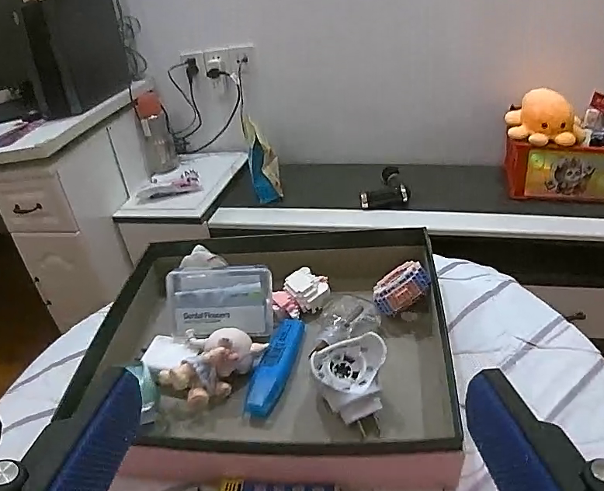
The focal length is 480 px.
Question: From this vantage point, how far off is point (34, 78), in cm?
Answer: 115.9 cm.

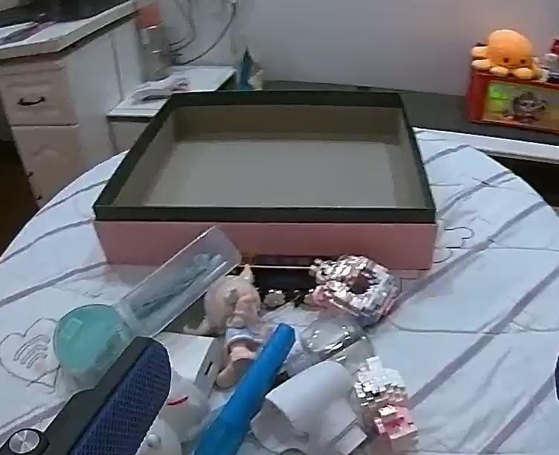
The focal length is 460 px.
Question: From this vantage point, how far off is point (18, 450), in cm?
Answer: 6.8 cm.

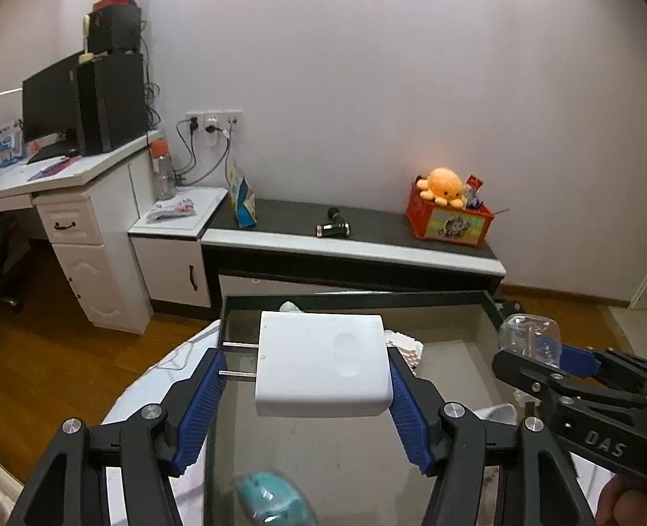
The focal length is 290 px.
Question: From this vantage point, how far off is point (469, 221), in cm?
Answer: 106.6 cm.

